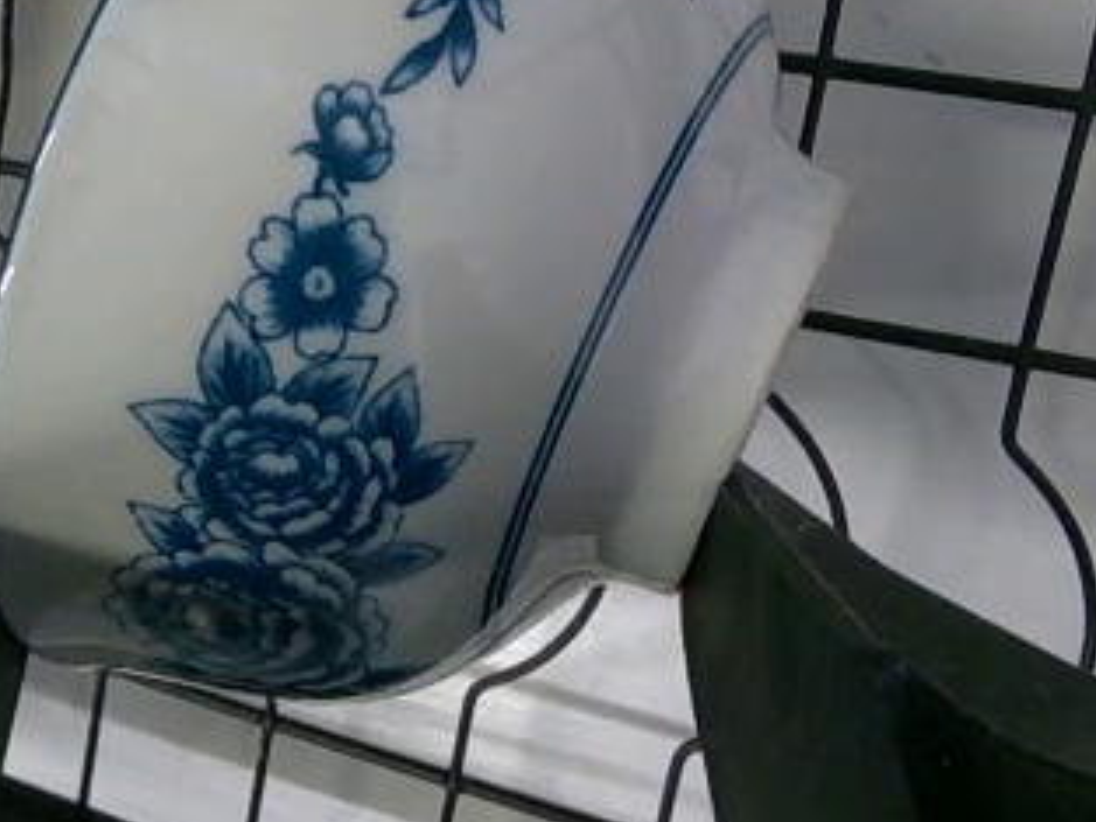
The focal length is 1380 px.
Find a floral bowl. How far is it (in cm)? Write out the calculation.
Pixel: (421, 239)
Endpoints: (69, 85), (762, 387)
Size in pixels = sqrt((762 - 69)^2 + (387 - 85)^2) = 756 px
Physical size ≈ 6.4 cm
Depth = focal length * physical size / size in pixels = 1380 * 6.4 / 756 = 11.7 cm
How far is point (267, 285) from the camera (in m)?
0.11
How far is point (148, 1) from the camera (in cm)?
10.7
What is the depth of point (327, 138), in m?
0.11
